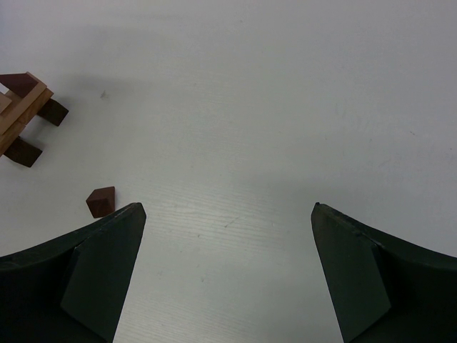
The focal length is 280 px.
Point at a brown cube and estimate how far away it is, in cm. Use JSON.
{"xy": [101, 201], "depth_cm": 35.4}
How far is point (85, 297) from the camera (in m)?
0.089
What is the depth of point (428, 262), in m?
0.068
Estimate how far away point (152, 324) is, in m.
0.320
